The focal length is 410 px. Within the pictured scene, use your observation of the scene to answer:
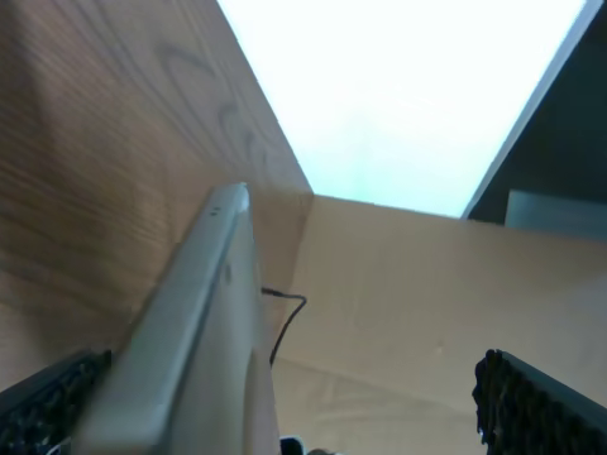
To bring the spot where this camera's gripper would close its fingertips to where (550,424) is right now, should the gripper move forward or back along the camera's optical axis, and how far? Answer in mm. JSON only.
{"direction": "back", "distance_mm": 19}

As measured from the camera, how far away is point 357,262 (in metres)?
0.970

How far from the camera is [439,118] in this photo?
1.886 ft

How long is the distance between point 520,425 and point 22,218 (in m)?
0.303

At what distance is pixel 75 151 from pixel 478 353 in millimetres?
823

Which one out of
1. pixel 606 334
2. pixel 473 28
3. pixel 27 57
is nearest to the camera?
pixel 27 57

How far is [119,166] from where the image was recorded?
35.2cm

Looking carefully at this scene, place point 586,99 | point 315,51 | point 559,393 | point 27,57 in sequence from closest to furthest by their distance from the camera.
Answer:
point 559,393 < point 27,57 < point 315,51 < point 586,99

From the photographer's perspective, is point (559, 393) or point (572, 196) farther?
point (572, 196)

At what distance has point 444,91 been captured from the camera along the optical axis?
0.515 meters

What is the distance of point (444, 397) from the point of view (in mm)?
837

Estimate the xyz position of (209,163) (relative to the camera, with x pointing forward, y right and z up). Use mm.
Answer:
(507, -117, 79)

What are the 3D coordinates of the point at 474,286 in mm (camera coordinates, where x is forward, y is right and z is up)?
(888, 369, -127)

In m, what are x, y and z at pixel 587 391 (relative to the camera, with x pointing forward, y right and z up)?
(0.781, 0.540, -0.312)

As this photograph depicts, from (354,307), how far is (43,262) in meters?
0.729

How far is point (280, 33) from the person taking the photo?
1.574ft

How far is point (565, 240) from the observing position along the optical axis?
87.1 centimetres

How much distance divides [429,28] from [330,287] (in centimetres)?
65.0

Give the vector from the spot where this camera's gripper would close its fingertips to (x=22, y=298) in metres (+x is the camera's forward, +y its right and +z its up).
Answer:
(0.188, -0.196, -0.017)

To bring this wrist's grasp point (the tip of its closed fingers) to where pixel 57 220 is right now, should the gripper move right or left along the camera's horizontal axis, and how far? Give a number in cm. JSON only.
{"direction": "left", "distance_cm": 18.0}

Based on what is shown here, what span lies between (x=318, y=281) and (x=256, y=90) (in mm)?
513

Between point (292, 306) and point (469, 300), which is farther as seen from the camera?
point (292, 306)

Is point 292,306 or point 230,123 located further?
point 292,306

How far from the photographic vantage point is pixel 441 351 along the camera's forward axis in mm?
865

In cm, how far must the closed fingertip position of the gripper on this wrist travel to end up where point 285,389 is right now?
88.7

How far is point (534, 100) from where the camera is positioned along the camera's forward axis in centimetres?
50.3
